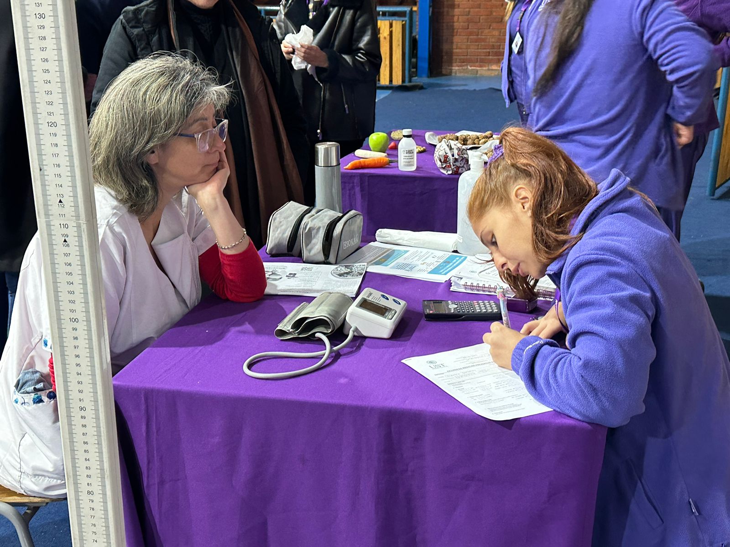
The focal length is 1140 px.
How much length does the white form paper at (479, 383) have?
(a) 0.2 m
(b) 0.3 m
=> (b)
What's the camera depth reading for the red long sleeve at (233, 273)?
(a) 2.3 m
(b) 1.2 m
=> (a)
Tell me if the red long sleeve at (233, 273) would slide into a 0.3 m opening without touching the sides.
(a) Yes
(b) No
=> (a)
